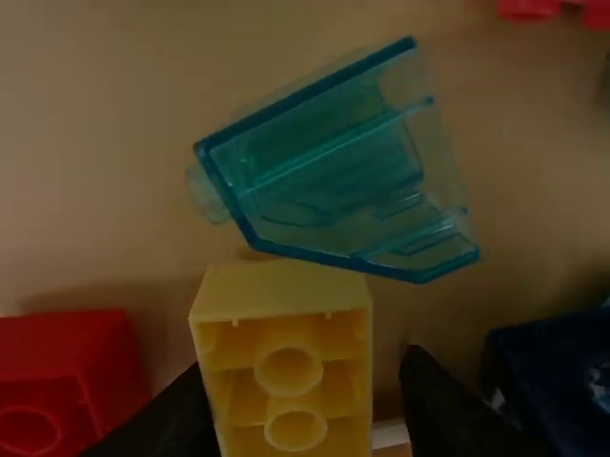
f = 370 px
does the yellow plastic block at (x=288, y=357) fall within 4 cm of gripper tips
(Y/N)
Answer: Y
